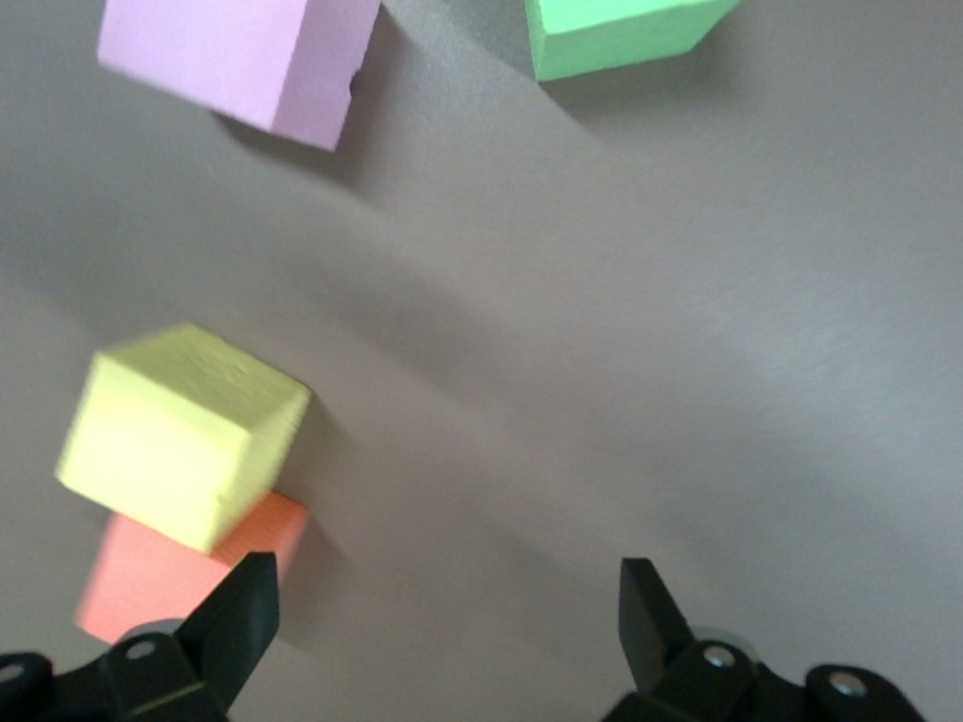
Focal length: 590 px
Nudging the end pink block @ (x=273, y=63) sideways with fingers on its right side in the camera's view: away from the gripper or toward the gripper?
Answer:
Away from the gripper.
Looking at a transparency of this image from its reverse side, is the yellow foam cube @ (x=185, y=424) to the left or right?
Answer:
Right.
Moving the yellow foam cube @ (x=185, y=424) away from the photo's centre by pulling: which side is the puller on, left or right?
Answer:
Left.
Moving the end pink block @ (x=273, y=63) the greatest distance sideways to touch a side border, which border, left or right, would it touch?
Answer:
Right.
